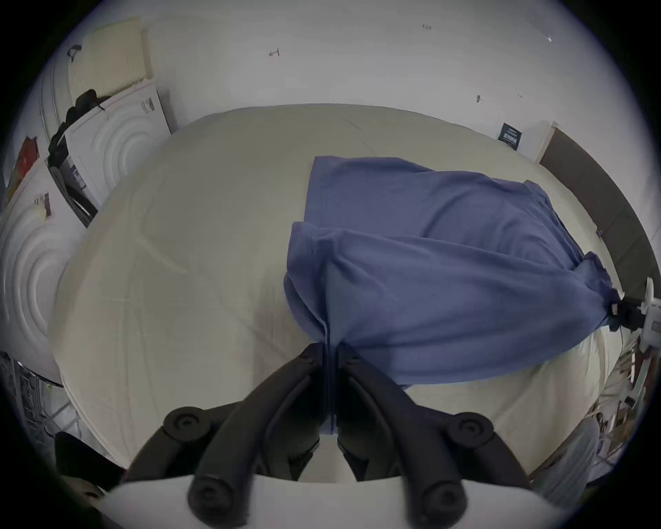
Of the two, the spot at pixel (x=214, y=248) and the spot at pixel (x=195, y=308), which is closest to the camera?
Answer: the spot at pixel (x=195, y=308)
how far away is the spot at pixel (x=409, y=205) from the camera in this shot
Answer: around 23.1cm
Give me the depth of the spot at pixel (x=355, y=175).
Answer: around 26.0cm
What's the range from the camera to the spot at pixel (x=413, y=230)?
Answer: around 21.1cm
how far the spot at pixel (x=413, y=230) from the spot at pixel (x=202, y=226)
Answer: around 26.9cm
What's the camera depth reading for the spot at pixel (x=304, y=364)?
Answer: around 8.5cm
